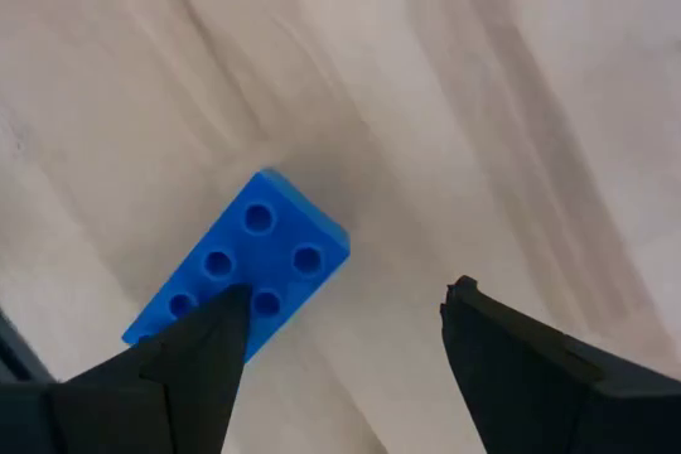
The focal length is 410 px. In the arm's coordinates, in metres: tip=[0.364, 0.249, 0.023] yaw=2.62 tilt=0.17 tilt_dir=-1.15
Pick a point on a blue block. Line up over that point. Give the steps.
Blue block: pixel (273, 246)
Where the gripper would land: (345, 278)
Error right in the picture ~ -0.018 m
Error up in the picture ~ 0.015 m
Picture right, in the arm's axes = (cos(yaw), sin(yaw)) = (cos(2.62), sin(2.62)) = (-0.867, 0.498)
Picture up, in the arm's axes = (-sin(yaw), cos(yaw)) = (-0.498, -0.867)
Move = error right * picture right + error up * picture up = -0.018 * (-0.867, 0.498) + 0.015 * (-0.498, -0.867) = (0.008, -0.022) m
New position = tip + move = (0.364, 0.249) + (0.008, -0.022) = (0.372, 0.227) m
Distance to move = sqrt(0.008**2 + (-0.022)**2) = 0.023 m
Lined up already (within 0.02 m)? 0.023 >= 0.02, so no
